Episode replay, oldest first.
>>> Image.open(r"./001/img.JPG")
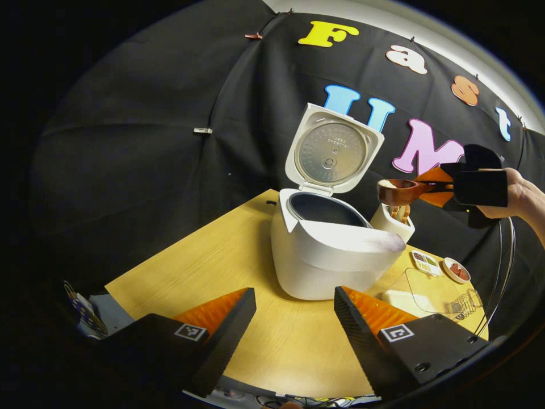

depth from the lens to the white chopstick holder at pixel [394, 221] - 18.0 inches
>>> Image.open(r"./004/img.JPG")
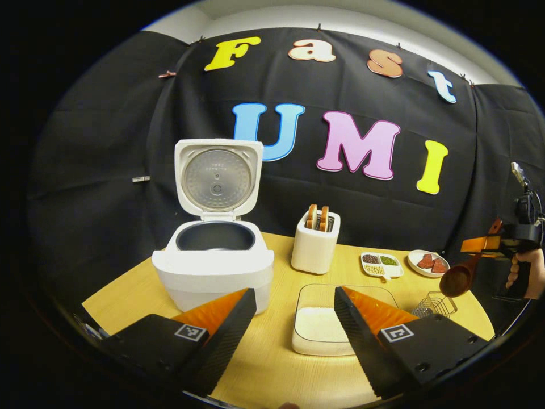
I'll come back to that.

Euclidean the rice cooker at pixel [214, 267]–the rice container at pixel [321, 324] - 10.1 inches
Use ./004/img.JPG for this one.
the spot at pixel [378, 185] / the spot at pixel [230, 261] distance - 27.2 inches
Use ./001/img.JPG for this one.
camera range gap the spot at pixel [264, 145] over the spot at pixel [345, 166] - 12.7 inches
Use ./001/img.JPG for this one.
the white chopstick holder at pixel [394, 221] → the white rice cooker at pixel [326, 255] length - 14.2 inches
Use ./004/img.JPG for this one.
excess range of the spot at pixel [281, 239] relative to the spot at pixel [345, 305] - 24.8 inches
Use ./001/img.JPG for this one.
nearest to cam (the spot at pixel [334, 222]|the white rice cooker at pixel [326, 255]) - The white rice cooker at pixel [326, 255]
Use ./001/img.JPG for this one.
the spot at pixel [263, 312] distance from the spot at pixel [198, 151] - 32.1 inches
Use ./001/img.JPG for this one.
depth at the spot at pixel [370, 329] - 2.6 inches
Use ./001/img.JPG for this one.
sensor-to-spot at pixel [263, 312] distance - 10.9 inches
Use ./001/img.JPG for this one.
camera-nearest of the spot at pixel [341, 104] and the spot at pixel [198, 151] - The spot at pixel [341, 104]
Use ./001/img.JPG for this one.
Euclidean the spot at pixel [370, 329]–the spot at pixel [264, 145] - 32.8 inches
